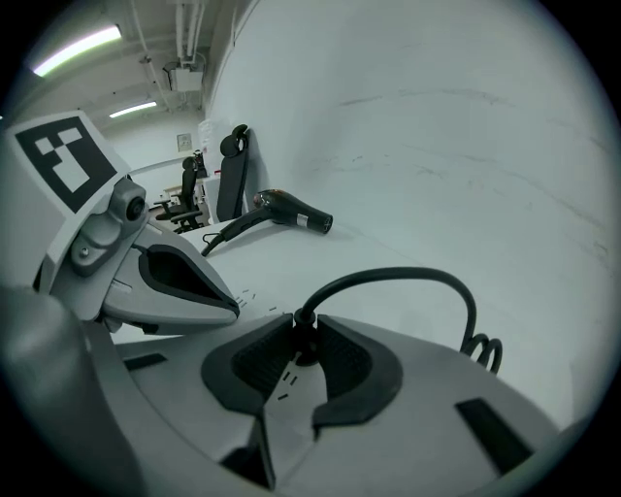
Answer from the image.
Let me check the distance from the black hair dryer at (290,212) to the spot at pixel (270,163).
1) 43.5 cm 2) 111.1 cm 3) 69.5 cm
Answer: 1
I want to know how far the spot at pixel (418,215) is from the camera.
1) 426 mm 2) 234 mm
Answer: 2
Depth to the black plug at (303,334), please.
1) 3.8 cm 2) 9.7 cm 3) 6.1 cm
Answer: 2
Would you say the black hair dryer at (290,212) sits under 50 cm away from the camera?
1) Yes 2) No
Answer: 1
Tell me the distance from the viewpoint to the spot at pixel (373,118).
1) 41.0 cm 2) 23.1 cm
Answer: 2
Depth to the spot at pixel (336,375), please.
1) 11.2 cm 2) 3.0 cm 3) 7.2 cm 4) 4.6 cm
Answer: 3
